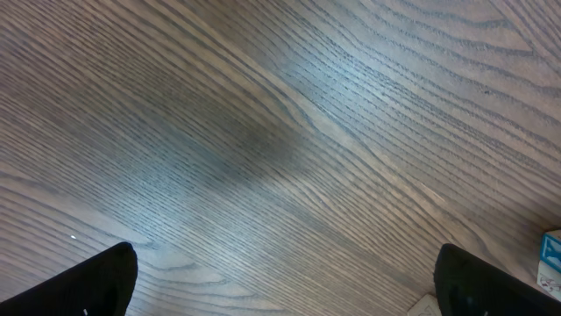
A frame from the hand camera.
how far ahead along the gripper direction is the wooden block @ [548, 276]
[cm] Tell me briefly. -> 11.4 cm.
How far left/right must the TCP travel to sit in line with the wooden block @ [548, 276] (cm)? Tell me briefly. -> Just about 24.3 cm to the right.
vertical offset of the wooden block @ [548, 276] from the tool axis in the gripper frame (cm)? Answer in a sentence. -> The wooden block @ [548, 276] is 13.7 cm down.
